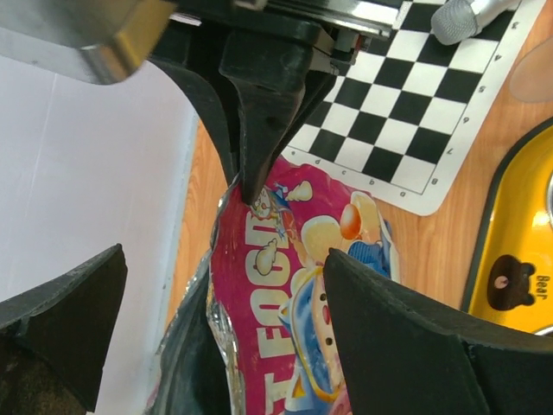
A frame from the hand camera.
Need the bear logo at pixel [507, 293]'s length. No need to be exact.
5 centimetres

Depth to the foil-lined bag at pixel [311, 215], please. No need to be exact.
25 centimetres

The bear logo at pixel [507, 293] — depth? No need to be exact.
33 centimetres

